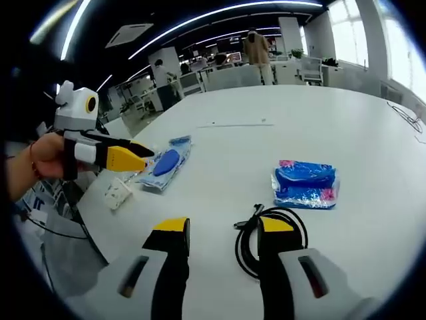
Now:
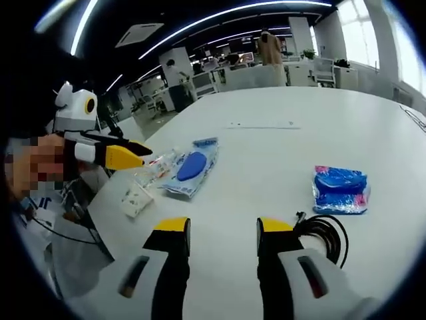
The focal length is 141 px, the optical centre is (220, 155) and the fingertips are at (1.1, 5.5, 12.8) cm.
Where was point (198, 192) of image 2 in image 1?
[169, 186]
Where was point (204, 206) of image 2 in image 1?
[176, 199]
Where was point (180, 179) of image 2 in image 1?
[156, 174]
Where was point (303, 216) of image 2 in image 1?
[261, 208]
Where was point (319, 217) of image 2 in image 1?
[276, 209]
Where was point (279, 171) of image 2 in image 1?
[244, 166]
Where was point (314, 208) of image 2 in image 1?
[275, 201]
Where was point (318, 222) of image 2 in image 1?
[275, 214]
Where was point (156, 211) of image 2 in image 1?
[135, 203]
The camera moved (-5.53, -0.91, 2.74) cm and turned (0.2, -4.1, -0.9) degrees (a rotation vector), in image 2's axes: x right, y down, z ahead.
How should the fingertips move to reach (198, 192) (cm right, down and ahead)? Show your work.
Match in image 1: (169, 186)
Lens distortion: too large to triangulate
Estimated depth ≈ 32.4 cm
Right of the camera ≈ -5.2 cm
Down from the camera ≈ 8.8 cm
From the fingertips = (right, down, depth) - fingertips = (-5.2, 8.8, 32.4) - (1.1, 5.5, 12.8) = (-6.3, 3.3, 19.6) cm
Would the fingertips close on that exact spot? no
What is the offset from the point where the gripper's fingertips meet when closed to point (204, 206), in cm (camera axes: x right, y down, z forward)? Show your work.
Match in image 1: (176, 199)
Lens distortion: too large to triangulate
Estimated depth ≈ 28.9 cm
Right of the camera ≈ -3.3 cm
Down from the camera ≈ 10.9 cm
From the fingertips = (right, down, depth) - fingertips = (-3.3, 10.9, 28.9) - (1.1, 5.5, 12.8) = (-4.4, 5.4, 16.1) cm
Would the fingertips close on that exact spot? no
